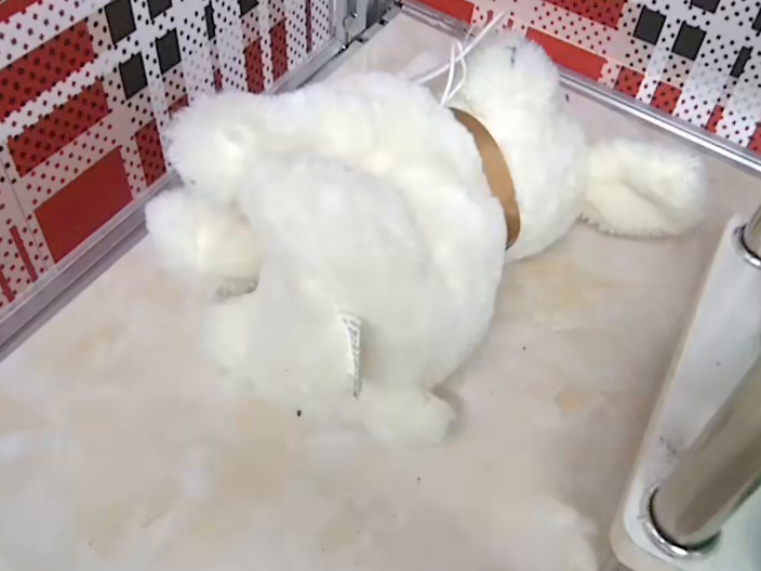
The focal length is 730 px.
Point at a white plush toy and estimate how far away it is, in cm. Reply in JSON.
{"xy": [339, 229], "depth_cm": 27.5}
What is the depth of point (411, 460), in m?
0.35
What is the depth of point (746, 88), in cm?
53.9
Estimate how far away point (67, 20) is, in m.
0.38
